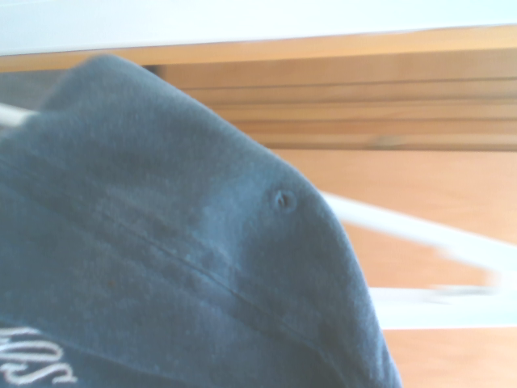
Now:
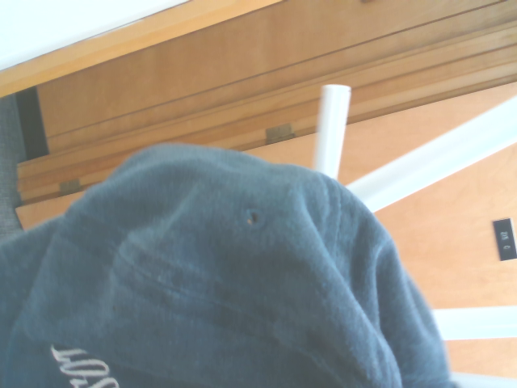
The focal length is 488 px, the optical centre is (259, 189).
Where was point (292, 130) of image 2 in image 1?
[396, 143]
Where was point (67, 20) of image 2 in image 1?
[357, 17]
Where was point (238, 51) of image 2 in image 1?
[365, 56]
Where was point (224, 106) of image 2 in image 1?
[337, 103]
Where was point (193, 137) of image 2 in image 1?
[299, 125]
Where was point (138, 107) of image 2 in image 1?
[253, 83]
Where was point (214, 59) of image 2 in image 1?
[339, 58]
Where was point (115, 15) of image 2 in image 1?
[399, 23]
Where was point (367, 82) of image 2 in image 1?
[484, 116]
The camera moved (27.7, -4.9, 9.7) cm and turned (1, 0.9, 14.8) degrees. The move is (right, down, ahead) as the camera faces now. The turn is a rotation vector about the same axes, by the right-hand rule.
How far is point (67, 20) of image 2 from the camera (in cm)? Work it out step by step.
Match in image 1: (357, 17)
Lens distortion: small
Corrected for the turn = (357, 17) rotated by (-1, -0.9, -14.8) degrees = (303, 9)
Disparity in x = 303 - 67 = 236 px
Pixels from centre = 303 - 259 = 44 px
Depth = (focal length * move right - pixels from centre * move ahead) / disparity = (488 * 27.7 - 44 * 9.7) / 236 = (13517.6 - 426.8) / 236 = 13090.8 / 236 = 55.5 cm
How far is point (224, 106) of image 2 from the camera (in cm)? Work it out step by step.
Match in image 1: (337, 103)
Lens distortion: small
Corrected for the turn = (337, 103) rotated by (-1, -0.9, -14.8) degrees = (306, 96)
Disparity in x = 306 - 224 = 82 px
Pixels from centre = 306 - 259 = 47 px
Depth = (focal length * move right - pixels from centre * move ahead) / disparity = (488 * 27.7 - 47 * 9.7) / 82 = (13517.6 - 455.9) / 82 = 13061.7 / 82 = 159.3 cm
